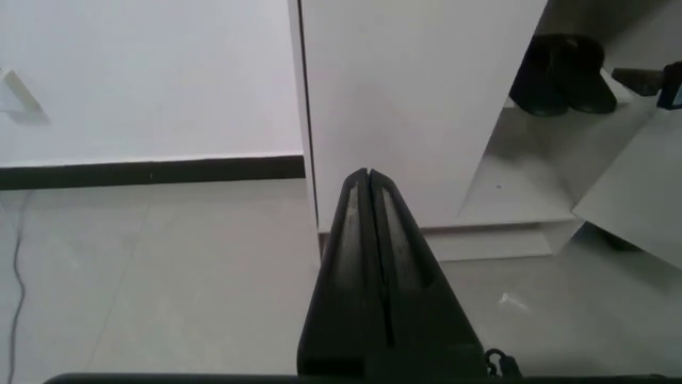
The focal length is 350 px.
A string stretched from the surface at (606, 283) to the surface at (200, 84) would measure 76.6 centimetres.
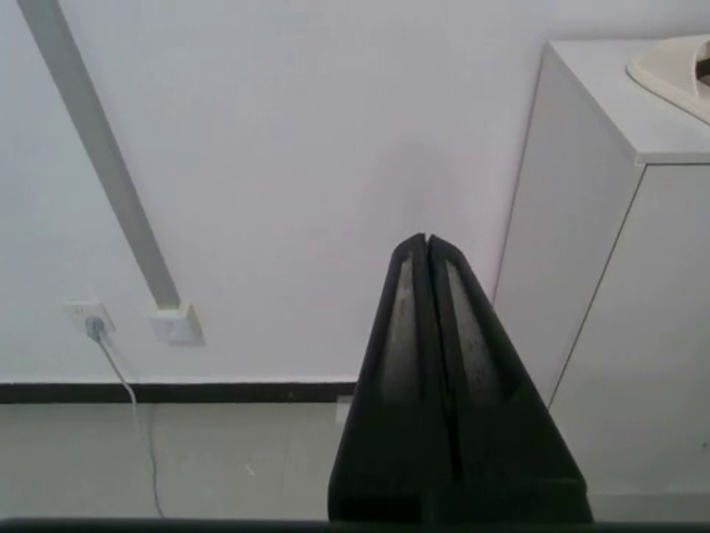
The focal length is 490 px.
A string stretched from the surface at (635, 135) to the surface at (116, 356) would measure 79.4 centimetres.
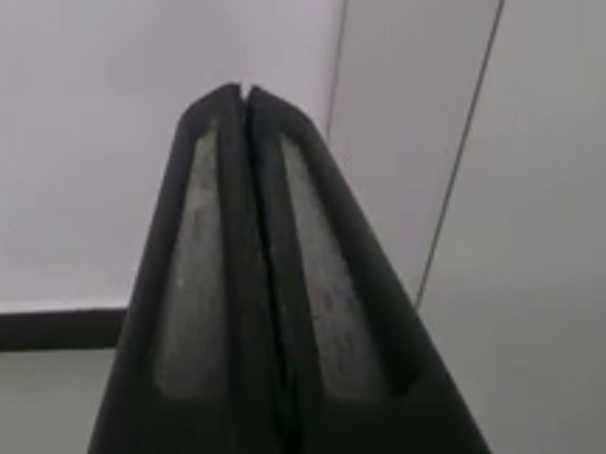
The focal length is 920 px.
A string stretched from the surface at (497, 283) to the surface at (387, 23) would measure 17.2 centimetres.
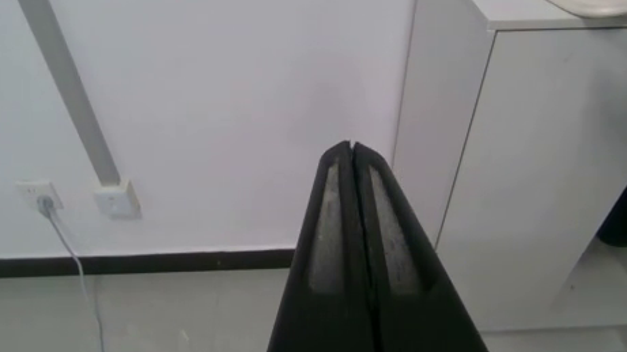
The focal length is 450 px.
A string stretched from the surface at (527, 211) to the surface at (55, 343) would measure 82.6 centimetres.
